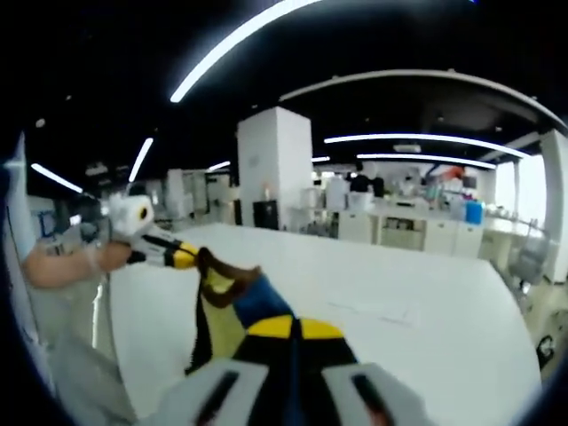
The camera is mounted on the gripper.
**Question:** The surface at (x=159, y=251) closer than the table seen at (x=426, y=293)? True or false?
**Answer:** True.

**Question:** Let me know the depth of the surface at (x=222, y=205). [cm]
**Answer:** Approx. 579.6 centimetres.

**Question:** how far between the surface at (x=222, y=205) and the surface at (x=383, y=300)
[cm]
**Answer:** Approx. 597.0 centimetres.

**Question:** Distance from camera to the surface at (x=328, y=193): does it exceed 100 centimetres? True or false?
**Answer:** True.

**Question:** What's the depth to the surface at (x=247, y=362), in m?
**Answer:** Approx. 0.063 metres.

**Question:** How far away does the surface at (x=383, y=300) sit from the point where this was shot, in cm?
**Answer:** Approx. 49.6 centimetres.

